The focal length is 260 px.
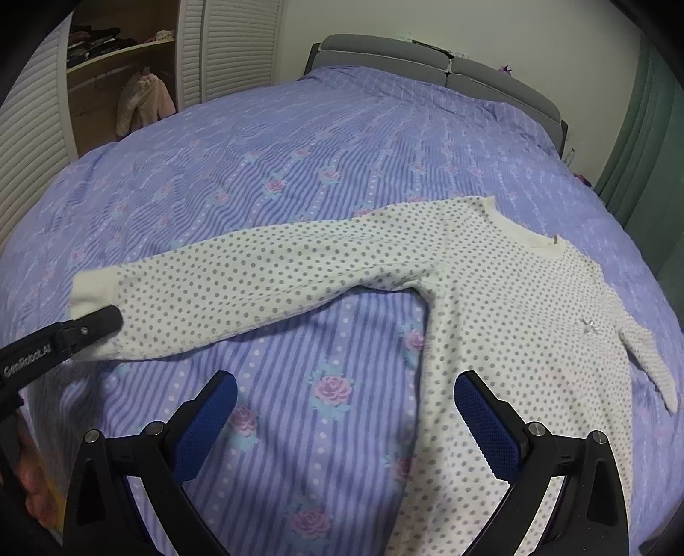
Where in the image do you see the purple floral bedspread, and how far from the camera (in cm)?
(299, 171), 28.5 cm

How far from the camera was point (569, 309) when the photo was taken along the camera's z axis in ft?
0.66

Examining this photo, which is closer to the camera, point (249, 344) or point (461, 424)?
point (461, 424)

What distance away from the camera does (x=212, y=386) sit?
92mm

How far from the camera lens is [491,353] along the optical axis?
16.5cm

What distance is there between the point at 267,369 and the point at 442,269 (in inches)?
6.03

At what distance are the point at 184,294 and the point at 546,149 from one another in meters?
1.56

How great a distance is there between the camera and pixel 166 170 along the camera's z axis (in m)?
0.28

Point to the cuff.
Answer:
[94, 287]

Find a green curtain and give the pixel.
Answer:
(641, 128)

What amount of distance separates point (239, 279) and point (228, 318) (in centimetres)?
3.1

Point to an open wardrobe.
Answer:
(120,77)

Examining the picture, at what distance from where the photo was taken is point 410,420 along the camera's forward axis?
0.486 ft

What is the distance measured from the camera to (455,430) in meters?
0.14

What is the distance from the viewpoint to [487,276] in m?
0.21

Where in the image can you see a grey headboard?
(428,56)

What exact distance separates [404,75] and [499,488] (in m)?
1.92

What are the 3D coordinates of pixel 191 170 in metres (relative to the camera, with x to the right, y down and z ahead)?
(-0.204, -0.163, 0.279)

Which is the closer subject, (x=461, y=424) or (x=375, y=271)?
(x=461, y=424)

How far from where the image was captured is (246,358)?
0.524 ft

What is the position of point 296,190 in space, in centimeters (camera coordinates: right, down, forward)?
(-5.2, -11.0, 26.2)
